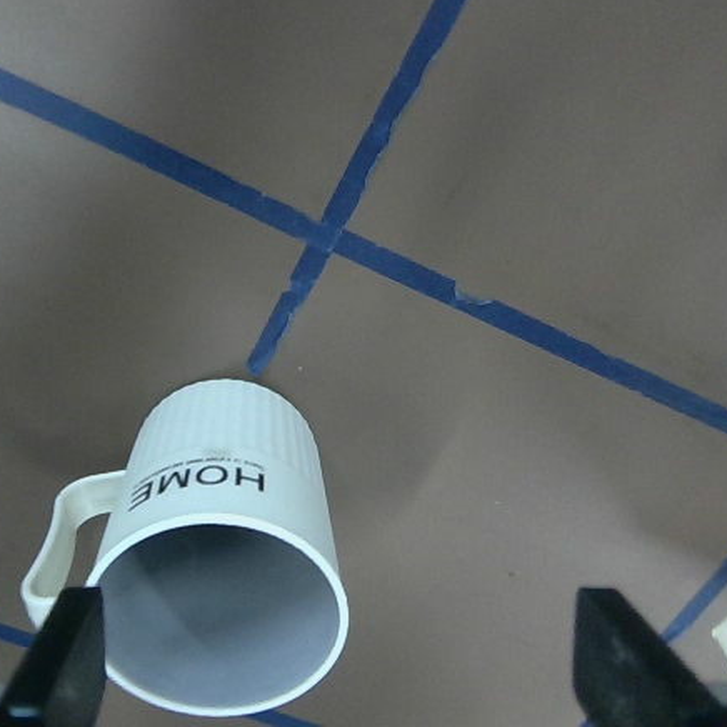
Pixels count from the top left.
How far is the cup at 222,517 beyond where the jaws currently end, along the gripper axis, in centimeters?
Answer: 6.7 cm.
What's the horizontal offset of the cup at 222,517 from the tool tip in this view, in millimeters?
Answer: Left: 28 mm.
